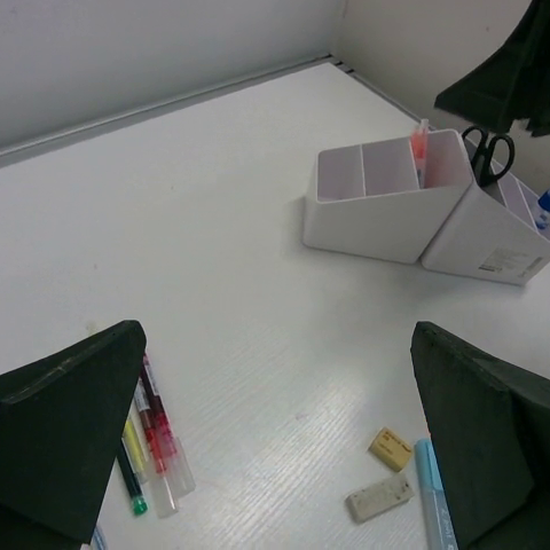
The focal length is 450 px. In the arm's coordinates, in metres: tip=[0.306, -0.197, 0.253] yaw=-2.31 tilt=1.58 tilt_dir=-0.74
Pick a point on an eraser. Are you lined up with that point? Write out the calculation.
Eraser: pixel (387, 447)
Going straight down, the gripper lands at: (226, 511)
Offset right in the image: about 0.133 m
Offset up in the image: about 0.054 m
Image right, in the arm's axes = (cos(yaw), sin(yaw)) = (cos(-2.31), sin(-2.31)) = (-0.674, -0.739)
Image up, in the arm's axes = (-sin(yaw), cos(yaw)) = (0.739, -0.674)
Move = offset right * image right + offset up * image up = 0.133 * (-0.674, -0.739) + 0.054 * (0.739, -0.674) = (-0.050, -0.135) m
New position = tip + move = (0.306, -0.197) + (-0.050, -0.135) = (0.256, -0.332) m
Length of the move = sqrt((-0.050)^2 + (-0.135)^2) = 0.144 m
Lined up (within 0.02 m)? 0.144 >= 0.02, so no
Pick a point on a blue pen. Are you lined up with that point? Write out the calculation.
Blue pen: pixel (439, 526)
Going straight down, the gripper lands at: (226, 511)
Offset right in the image: about 0.169 m
Offset up in the image: about -0.007 m
Image right, in the arm's axes = (cos(yaw), sin(yaw)) = (cos(-2.31), sin(-2.31)) = (-0.674, -0.739)
Image up, in the arm's axes = (-sin(yaw), cos(yaw)) = (0.739, -0.674)
Move = offset right * image right + offset up * image up = 0.169 * (-0.674, -0.739) + (-0.007) * (0.739, -0.674) = (-0.119, -0.120) m
New position = tip + move = (0.306, -0.197) + (-0.119, -0.120) = (0.187, -0.317) m
Length of the move = sqrt((-0.119)^2 + (-0.120)^2) = 0.169 m
Lined up (within 0.02 m)? 0.169 >= 0.02, so no
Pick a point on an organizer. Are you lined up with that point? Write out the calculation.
Organizer: pixel (367, 206)
Going straight down, the gripper lands at: (226, 511)
Offset right in the image: about 0.115 m
Offset up in the image: about 0.274 m
Image right, in the arm's axes = (cos(yaw), sin(yaw)) = (cos(-2.31), sin(-2.31)) = (-0.674, -0.739)
Image up, in the arm's axes = (-sin(yaw), cos(yaw)) = (0.739, -0.674)
Move = offset right * image right + offset up * image up = 0.115 * (-0.674, -0.739) + 0.274 * (0.739, -0.674) = (0.125, -0.270) m
New position = tip + move = (0.306, -0.197) + (0.125, -0.270) = (0.431, -0.467) m
Length of the move = sqrt(0.125^2 + (-0.270)^2) = 0.298 m
Lined up (within 0.02 m)? 0.298 >= 0.02, so no
